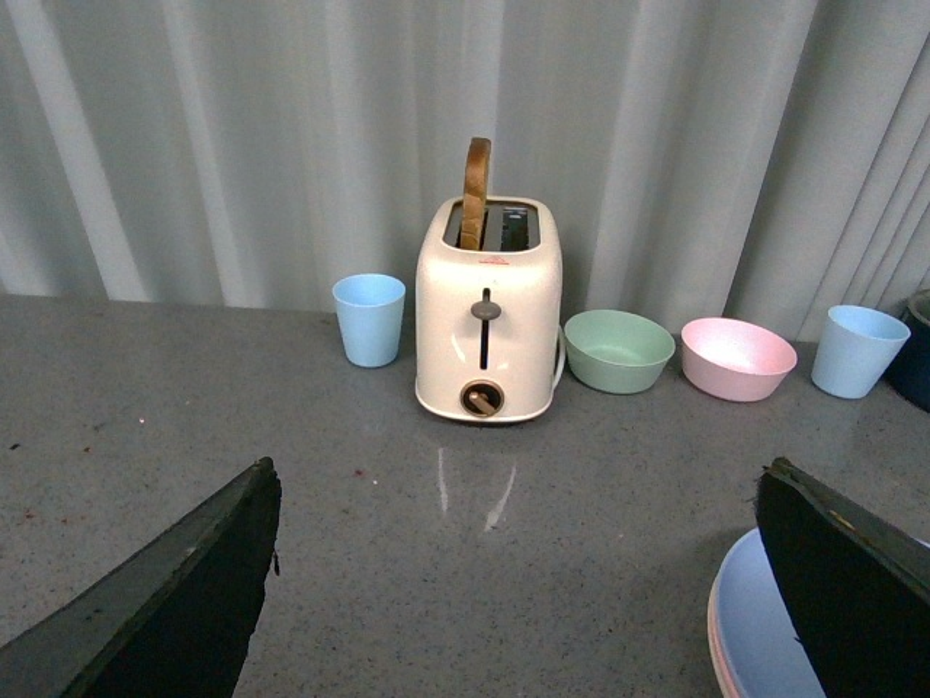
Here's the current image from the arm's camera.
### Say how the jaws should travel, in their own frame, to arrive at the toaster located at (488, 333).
1.3cm right, 15.8cm down, 35.7cm forward

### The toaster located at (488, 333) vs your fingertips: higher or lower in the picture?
Higher

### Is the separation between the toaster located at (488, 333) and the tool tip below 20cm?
No

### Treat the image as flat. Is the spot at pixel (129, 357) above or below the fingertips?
Above

